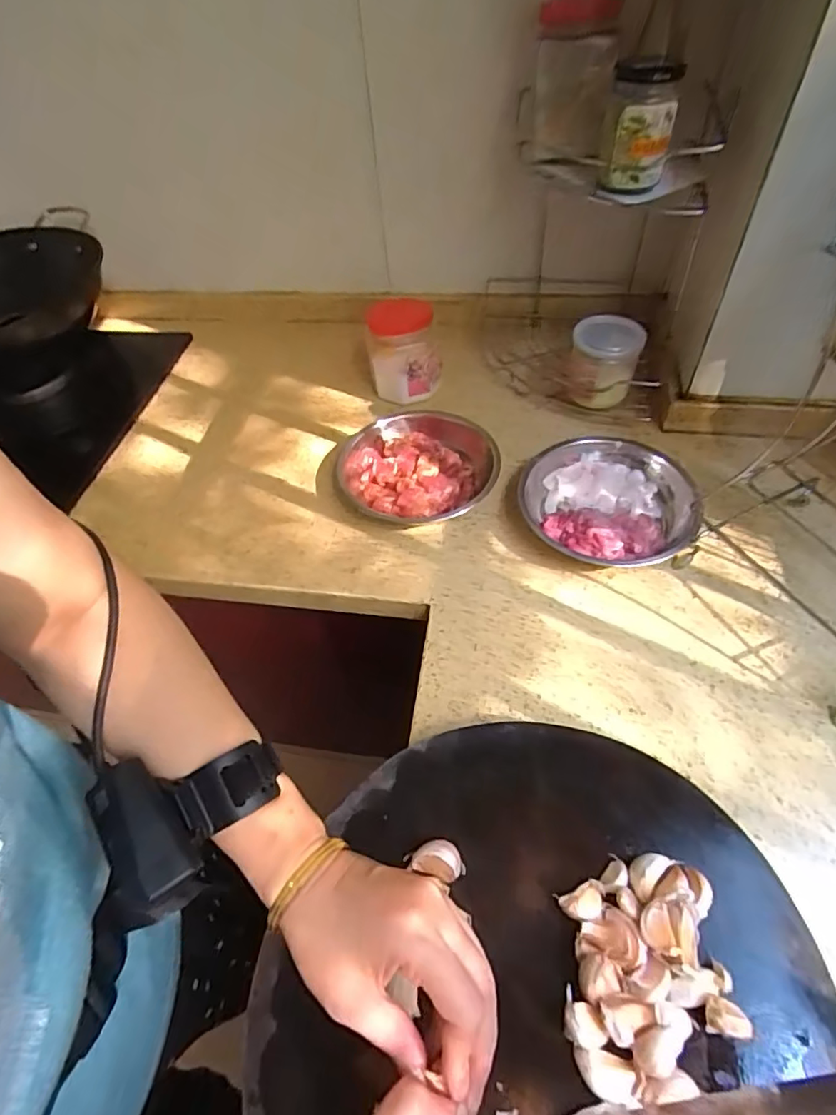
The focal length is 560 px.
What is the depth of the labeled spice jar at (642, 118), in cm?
56.1
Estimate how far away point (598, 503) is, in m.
0.62
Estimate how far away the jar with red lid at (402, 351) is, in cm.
79.5
